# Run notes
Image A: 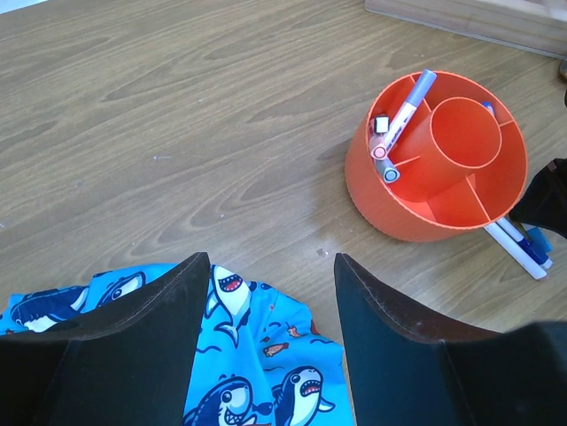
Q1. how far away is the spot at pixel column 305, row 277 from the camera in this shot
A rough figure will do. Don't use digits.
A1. thirty-five centimetres

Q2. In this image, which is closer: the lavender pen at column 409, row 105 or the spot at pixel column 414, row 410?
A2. the spot at pixel column 414, row 410

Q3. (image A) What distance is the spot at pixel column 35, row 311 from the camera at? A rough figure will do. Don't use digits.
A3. twenty-seven centimetres

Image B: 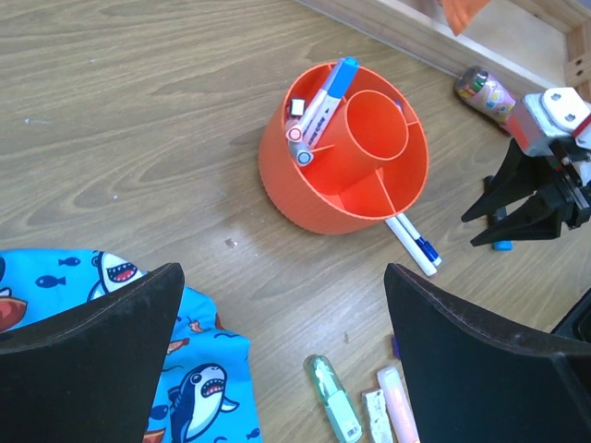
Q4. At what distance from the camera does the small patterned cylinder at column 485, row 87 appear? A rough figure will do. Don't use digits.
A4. fifty centimetres

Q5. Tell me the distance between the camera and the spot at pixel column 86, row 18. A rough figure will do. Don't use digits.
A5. thirty-four centimetres

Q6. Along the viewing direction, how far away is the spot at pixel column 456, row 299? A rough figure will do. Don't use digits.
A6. ten centimetres

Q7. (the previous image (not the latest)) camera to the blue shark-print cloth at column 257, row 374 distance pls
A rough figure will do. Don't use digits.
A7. twenty-seven centimetres

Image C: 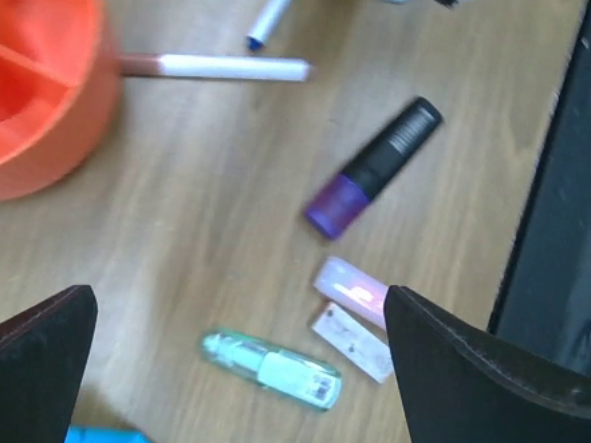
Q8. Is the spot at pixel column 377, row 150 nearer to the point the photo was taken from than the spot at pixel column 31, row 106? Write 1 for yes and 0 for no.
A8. 0

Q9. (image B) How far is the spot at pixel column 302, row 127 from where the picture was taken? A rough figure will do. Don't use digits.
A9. thirty centimetres

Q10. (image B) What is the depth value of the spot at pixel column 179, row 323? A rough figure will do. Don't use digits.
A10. twenty-nine centimetres

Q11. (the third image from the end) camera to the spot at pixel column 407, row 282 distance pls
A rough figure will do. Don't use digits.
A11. thirty-six centimetres

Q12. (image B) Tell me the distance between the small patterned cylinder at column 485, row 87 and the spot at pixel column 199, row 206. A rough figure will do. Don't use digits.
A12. forty-two centimetres

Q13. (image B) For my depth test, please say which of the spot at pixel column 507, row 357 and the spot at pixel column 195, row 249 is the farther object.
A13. the spot at pixel column 195, row 249

